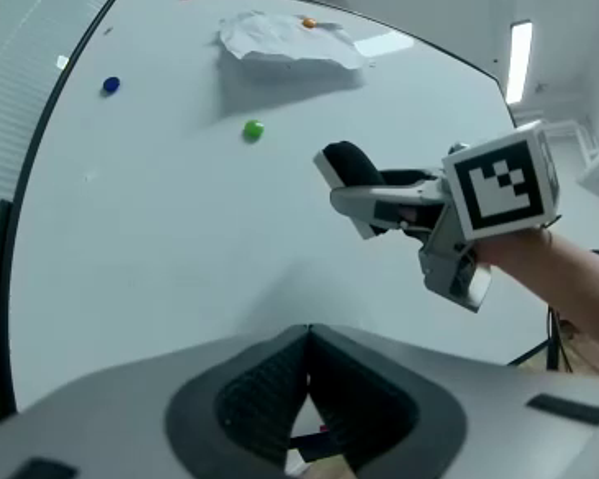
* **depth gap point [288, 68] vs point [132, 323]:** 11.0 cm
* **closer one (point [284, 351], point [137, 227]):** point [284, 351]
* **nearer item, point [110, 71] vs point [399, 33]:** point [110, 71]
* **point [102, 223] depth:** 25.9 cm
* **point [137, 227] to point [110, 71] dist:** 25.9 cm
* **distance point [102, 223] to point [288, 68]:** 37.2 cm
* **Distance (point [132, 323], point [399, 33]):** 80.1 cm
